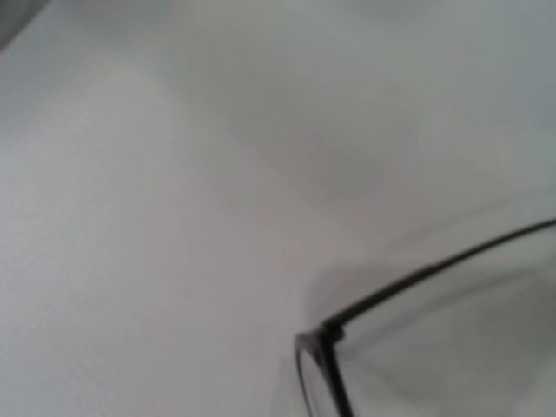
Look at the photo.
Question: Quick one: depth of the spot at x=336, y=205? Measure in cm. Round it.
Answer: 21

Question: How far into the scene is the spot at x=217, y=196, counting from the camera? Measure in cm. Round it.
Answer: 20

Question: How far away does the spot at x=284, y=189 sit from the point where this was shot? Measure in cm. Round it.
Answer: 21

